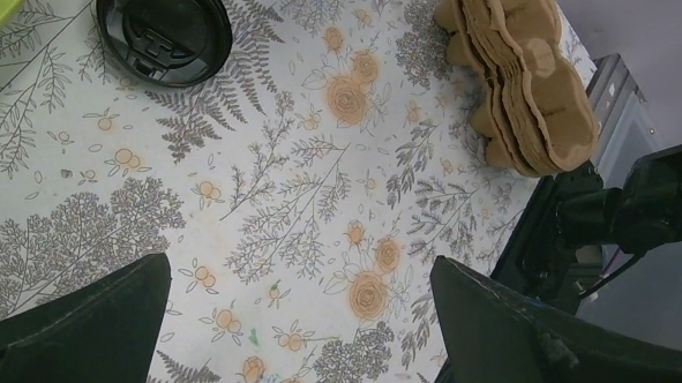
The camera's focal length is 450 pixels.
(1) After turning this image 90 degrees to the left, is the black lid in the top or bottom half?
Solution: bottom
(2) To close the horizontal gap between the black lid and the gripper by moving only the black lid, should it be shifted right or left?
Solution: right
